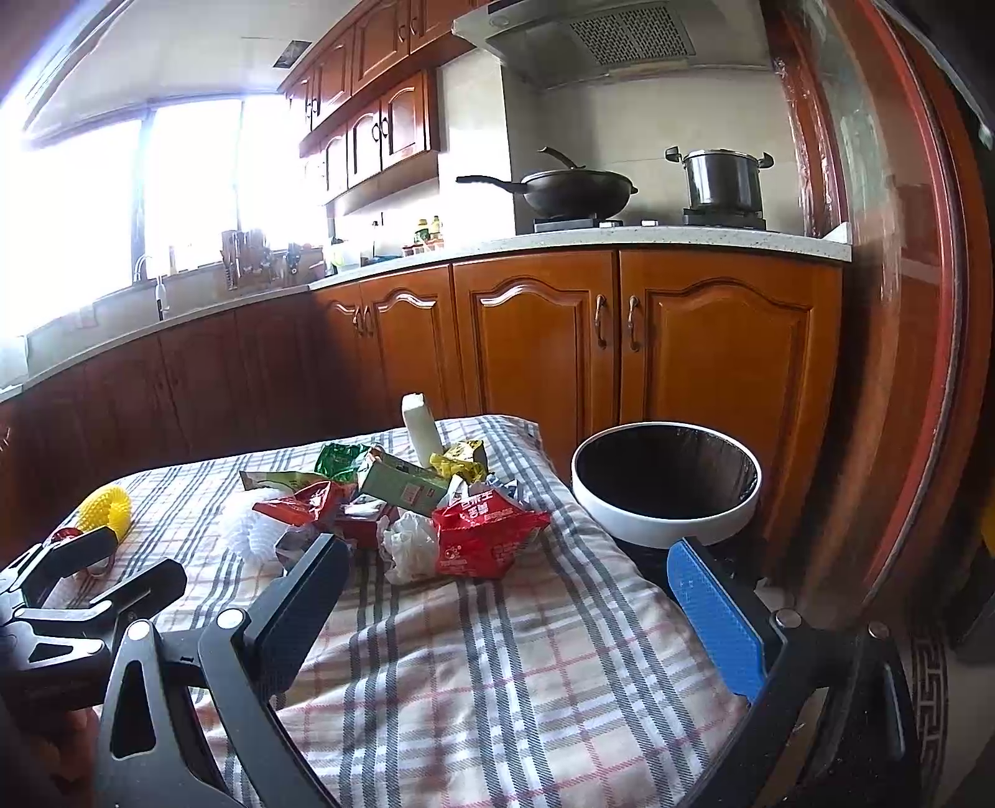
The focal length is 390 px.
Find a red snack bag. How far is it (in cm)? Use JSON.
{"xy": [485, 535], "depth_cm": 24.9}
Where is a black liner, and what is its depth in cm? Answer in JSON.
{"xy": [669, 485], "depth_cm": 46.2}
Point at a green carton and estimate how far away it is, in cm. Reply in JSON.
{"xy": [405, 482], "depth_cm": 33.0}
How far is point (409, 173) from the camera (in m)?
1.432
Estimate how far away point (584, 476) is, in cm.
40.2
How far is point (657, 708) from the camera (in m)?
0.156
